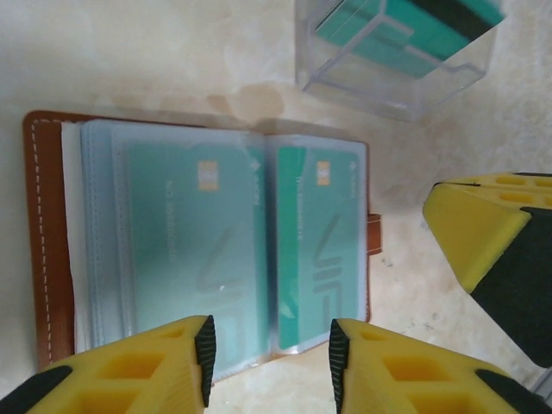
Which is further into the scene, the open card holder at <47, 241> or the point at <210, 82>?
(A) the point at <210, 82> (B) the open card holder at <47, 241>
(A)

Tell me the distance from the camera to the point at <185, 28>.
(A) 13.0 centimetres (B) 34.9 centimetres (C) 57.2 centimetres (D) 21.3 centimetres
(A)

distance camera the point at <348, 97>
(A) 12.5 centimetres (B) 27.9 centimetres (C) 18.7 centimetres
(C)

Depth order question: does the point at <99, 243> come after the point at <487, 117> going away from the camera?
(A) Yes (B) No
(B)

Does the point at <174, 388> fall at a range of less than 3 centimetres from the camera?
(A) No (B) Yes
(A)

